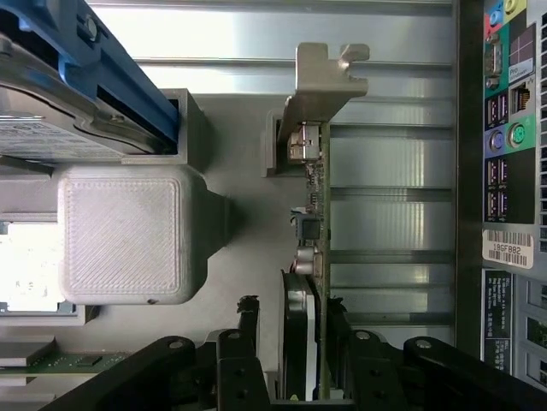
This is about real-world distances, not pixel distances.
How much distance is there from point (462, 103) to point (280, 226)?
13.0 centimetres

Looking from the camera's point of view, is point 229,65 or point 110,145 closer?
point 110,145

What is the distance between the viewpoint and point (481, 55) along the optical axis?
0.197m

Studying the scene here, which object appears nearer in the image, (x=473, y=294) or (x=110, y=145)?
(x=110, y=145)

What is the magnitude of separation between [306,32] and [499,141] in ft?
0.432

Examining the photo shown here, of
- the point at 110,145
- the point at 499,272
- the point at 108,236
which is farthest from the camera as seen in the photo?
the point at 499,272

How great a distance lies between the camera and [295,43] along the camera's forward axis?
0.699 feet

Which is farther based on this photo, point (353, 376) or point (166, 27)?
point (166, 27)

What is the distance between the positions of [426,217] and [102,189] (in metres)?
0.197

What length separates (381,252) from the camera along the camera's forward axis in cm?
21.3

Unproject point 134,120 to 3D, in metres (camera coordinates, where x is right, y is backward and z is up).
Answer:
(-0.052, -0.126, 0.033)

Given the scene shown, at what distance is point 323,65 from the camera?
0.283ft

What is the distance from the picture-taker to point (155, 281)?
6.6cm

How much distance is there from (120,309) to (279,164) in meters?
0.131

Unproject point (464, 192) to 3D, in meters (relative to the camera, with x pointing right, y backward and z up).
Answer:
(0.113, -0.197, 0.010)

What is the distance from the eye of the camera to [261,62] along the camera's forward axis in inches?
8.39

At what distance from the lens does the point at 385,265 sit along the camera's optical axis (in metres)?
0.213

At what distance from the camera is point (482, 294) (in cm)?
19.7

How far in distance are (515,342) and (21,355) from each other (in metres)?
0.281

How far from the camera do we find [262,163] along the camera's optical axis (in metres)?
0.207

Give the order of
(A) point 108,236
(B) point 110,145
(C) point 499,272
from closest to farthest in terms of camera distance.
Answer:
1. (A) point 108,236
2. (B) point 110,145
3. (C) point 499,272

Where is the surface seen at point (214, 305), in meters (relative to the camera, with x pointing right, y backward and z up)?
(-0.036, -0.208, -0.059)

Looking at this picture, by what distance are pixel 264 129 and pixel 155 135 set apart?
7.7 cm
